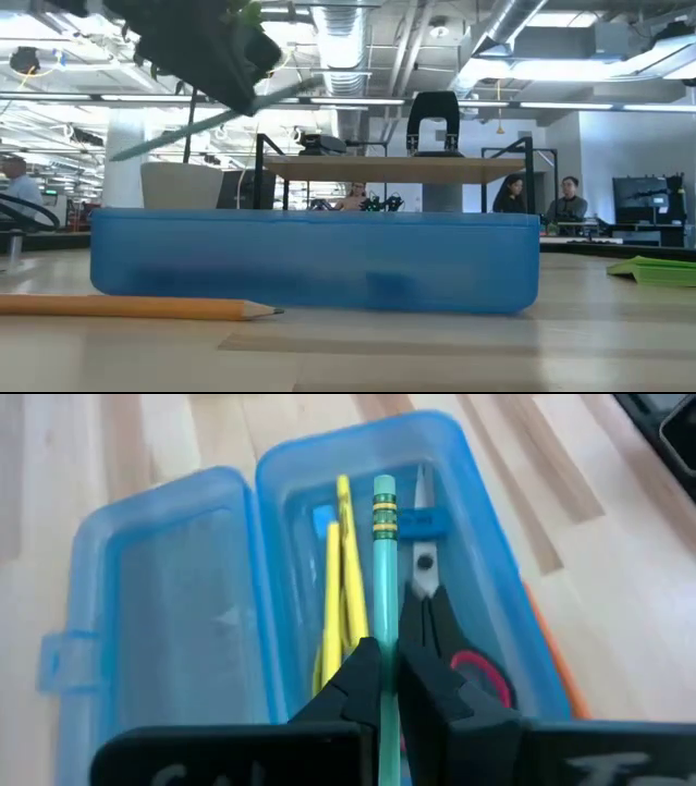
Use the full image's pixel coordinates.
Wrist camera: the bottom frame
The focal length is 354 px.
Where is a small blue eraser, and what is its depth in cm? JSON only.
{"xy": [422, 523], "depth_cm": 23.9}
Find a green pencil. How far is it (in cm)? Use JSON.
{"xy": [382, 536], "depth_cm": 10.6}
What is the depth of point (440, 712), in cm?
6.2
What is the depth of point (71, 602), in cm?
25.9
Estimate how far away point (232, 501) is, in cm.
26.5
